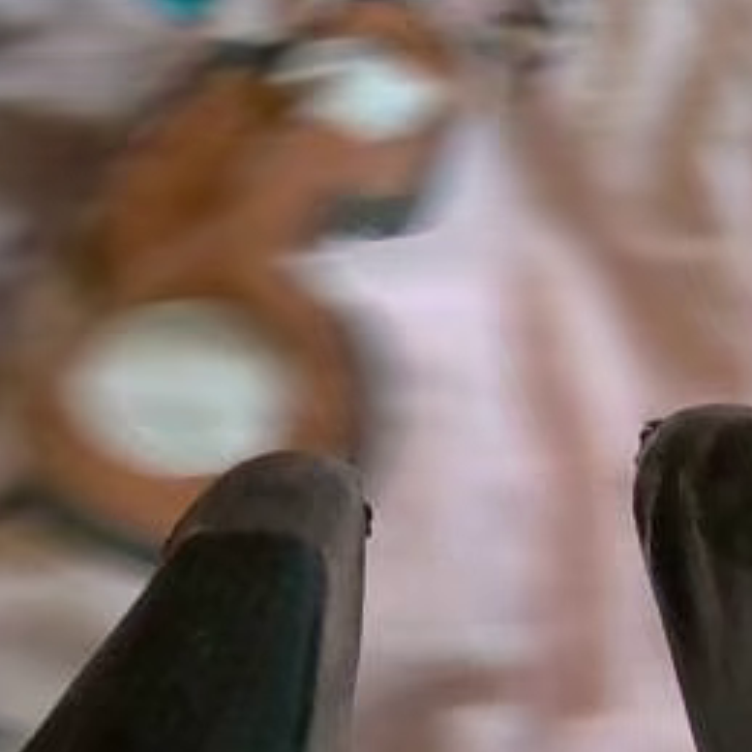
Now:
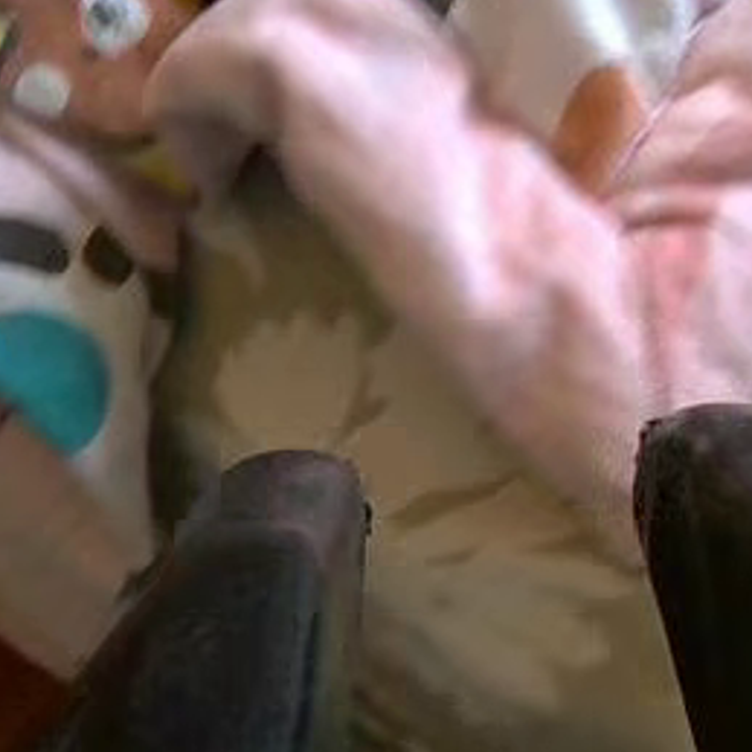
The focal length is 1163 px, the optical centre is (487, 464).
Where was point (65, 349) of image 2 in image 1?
out of view
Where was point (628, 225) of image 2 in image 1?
out of view
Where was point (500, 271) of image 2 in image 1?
out of view
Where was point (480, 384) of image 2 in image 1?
out of view
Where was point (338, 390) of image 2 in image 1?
out of view
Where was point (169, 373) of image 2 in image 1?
out of view
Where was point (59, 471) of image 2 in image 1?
out of view
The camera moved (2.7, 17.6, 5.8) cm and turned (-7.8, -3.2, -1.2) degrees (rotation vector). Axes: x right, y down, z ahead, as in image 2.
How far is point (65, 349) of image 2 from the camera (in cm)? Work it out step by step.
In image 1: out of view, so can't triangulate
Estimated depth ≈ 22.2 cm
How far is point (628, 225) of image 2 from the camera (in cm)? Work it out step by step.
In image 1: out of view, so can't triangulate
Estimated depth ≈ 20.4 cm
